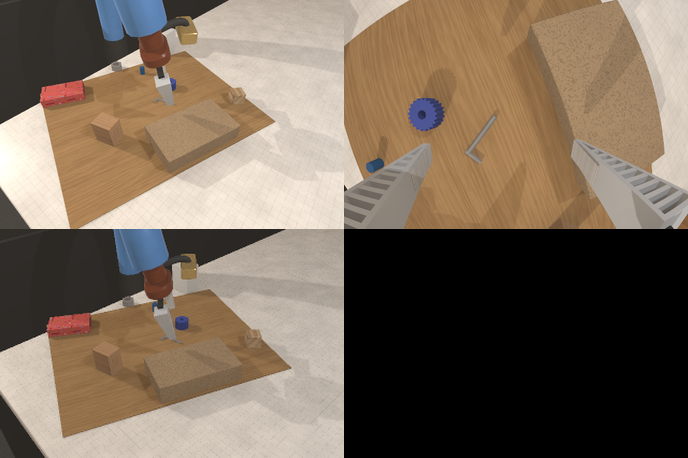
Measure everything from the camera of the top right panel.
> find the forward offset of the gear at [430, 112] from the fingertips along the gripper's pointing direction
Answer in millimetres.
60 mm
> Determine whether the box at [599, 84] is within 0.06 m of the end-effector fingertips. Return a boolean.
False
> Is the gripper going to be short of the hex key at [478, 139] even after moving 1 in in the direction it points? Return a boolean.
True
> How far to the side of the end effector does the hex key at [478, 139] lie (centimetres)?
Left: 2 cm
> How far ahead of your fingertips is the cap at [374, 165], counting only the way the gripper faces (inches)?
2 in
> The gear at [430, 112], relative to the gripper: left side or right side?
Left
